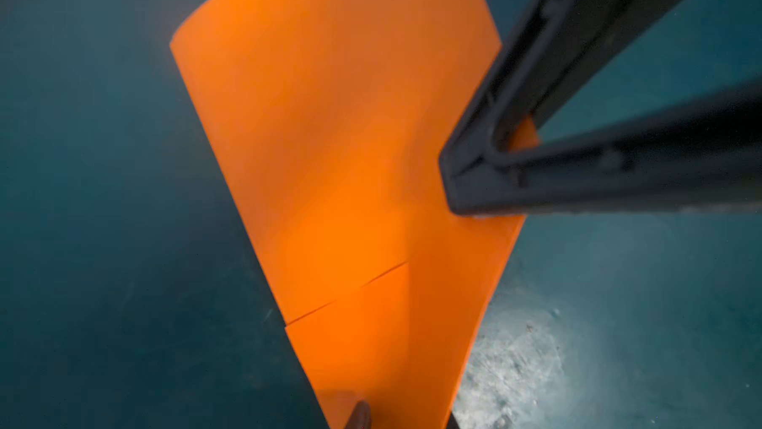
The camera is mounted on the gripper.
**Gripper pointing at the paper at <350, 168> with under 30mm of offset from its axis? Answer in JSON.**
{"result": false}

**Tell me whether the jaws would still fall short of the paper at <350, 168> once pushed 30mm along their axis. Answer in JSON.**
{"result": true}

